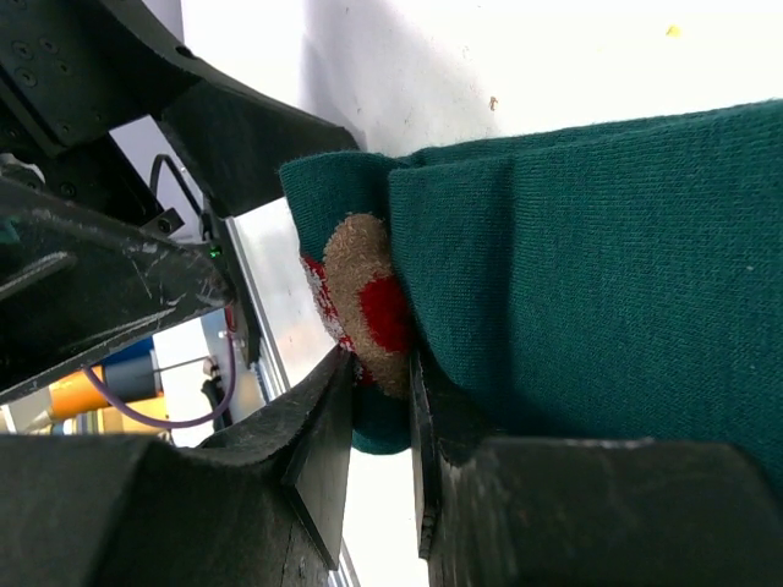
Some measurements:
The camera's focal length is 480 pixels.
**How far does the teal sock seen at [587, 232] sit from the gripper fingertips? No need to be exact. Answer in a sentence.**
The teal sock seen at [587, 232] is located 3 in from the end effector's fingertips.

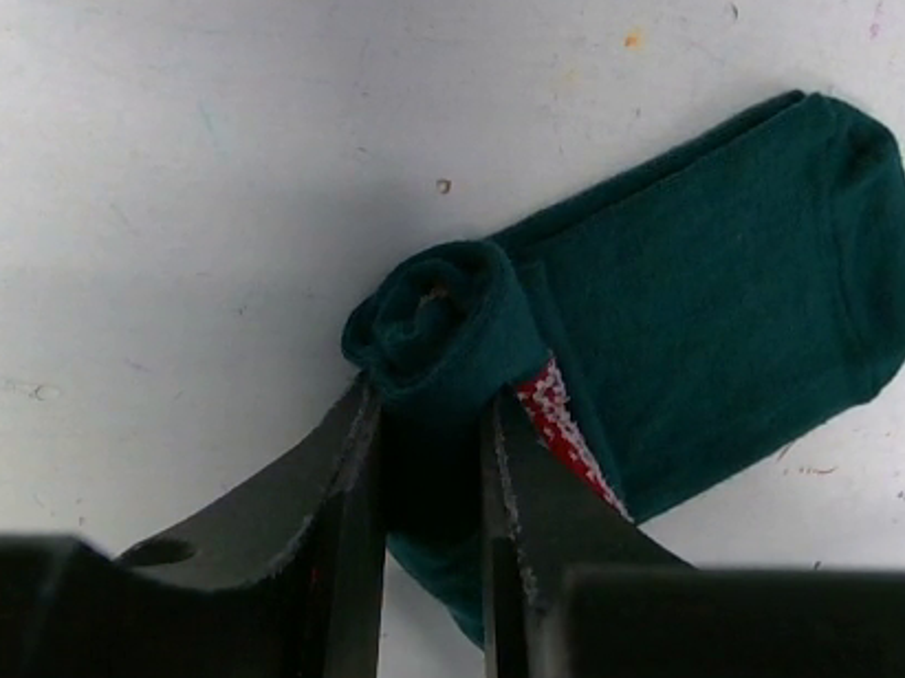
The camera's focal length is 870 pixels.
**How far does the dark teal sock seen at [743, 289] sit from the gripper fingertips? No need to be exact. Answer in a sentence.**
The dark teal sock seen at [743, 289] is located 3 in from the end effector's fingertips.

